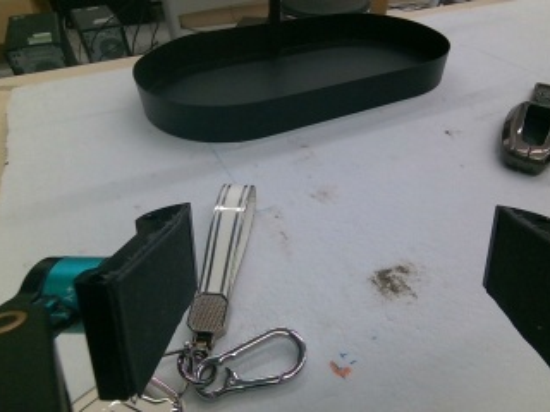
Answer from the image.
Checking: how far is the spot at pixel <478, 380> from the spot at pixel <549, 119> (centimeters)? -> 21.5cm
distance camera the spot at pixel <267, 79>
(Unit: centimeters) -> 35.6cm
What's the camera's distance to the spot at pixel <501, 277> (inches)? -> 3.5in
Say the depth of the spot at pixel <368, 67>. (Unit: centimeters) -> 37.5cm
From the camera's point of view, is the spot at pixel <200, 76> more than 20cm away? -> yes
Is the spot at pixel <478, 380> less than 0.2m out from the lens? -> yes
